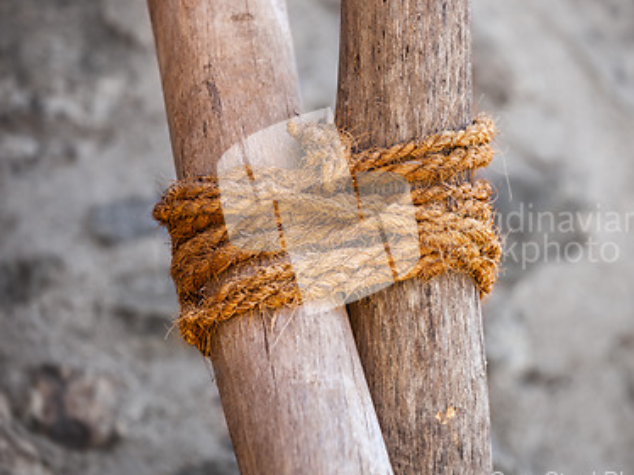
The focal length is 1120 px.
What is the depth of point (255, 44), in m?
0.51
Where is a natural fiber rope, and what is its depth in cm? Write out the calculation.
Pixel: (272, 272)
Edge pixels: (173, 265), (489, 187)
Span in pixels = sqrt((489 - 173)**2 + (265 - 187)**2) = 325 px
Actual span ~ 14.0 cm
Distance = focal length * actual span / span in pixels = 1120 * 14.0 / 325 = 48.2 cm
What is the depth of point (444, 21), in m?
0.49
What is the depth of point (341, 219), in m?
0.48
